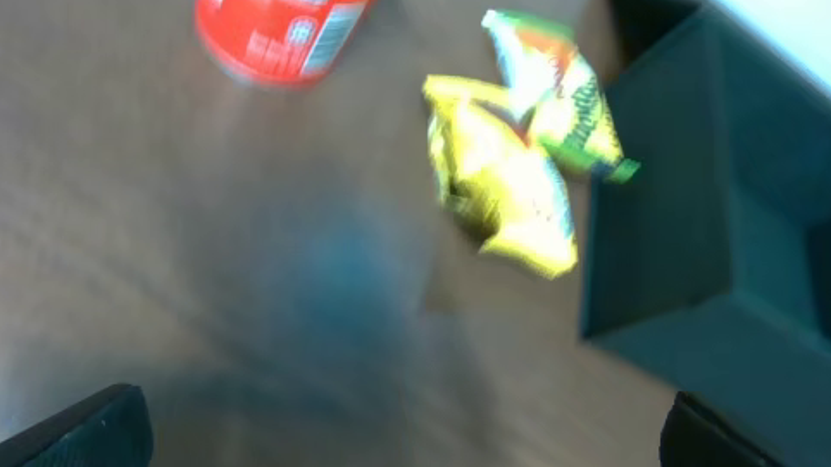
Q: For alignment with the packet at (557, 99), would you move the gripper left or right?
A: right
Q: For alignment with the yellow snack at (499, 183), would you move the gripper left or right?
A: right
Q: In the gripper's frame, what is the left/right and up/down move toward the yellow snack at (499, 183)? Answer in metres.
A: 0.043 metres to the right / 0.021 metres down
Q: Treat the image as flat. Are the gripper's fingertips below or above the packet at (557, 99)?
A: below
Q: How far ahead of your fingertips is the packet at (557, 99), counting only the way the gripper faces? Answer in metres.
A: approx. 0.218 metres
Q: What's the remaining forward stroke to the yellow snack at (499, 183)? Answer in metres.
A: approx. 0.156 metres
